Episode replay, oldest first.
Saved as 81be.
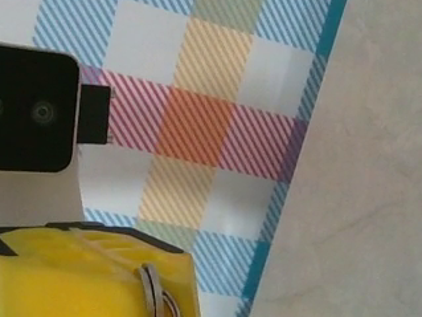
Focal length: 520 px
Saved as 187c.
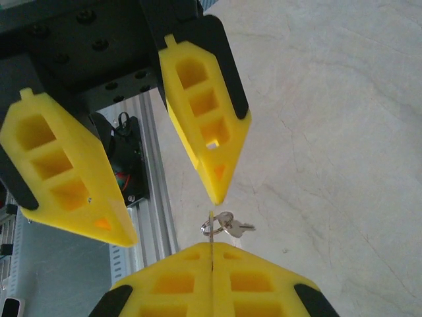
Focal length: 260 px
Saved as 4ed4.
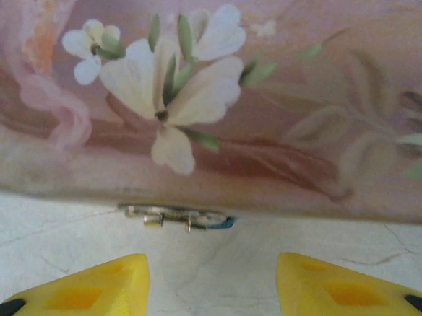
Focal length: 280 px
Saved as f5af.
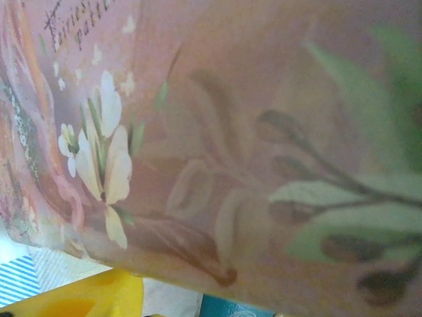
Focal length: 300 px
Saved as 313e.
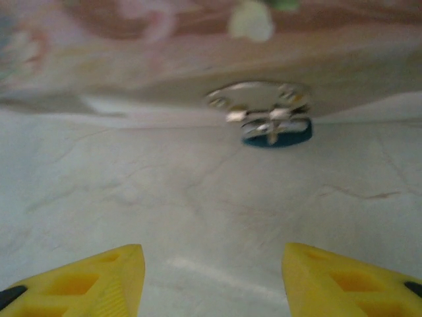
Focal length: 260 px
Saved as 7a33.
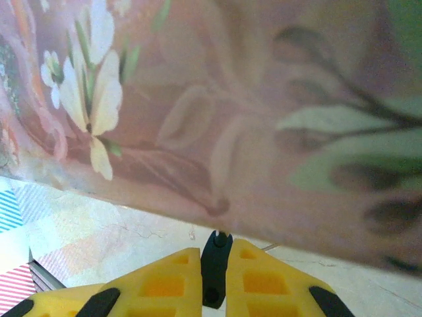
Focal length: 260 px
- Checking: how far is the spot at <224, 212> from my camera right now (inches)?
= 6
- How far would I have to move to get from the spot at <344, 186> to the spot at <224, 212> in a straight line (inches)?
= 3
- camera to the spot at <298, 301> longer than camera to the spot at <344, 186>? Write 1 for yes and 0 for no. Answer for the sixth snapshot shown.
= 0
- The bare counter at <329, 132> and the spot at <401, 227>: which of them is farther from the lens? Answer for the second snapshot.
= bare counter at <329, 132>
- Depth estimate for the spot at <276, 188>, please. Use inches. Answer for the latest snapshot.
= 5
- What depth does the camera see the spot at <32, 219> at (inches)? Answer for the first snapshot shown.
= 7
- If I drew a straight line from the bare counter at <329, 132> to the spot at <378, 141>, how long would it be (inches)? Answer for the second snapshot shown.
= 2
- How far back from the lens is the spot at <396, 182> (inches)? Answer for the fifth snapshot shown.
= 4
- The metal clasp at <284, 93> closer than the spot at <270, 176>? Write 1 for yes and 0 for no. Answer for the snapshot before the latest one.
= 1
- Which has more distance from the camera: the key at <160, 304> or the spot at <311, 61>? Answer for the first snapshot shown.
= spot at <311, 61>
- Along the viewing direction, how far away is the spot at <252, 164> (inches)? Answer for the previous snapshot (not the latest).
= 5
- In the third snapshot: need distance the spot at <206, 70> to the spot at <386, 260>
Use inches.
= 5
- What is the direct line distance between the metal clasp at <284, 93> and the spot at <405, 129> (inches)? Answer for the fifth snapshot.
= 3
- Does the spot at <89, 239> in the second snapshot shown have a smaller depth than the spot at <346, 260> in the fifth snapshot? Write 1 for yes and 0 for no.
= 0
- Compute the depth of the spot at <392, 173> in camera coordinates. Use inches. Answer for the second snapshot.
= 12
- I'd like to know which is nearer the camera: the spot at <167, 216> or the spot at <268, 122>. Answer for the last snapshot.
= spot at <268, 122>
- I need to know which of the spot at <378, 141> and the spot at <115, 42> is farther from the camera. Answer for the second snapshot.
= spot at <378, 141>
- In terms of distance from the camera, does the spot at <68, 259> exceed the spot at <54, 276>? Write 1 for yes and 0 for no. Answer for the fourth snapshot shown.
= 0
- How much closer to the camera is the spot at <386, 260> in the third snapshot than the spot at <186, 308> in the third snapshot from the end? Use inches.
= 3
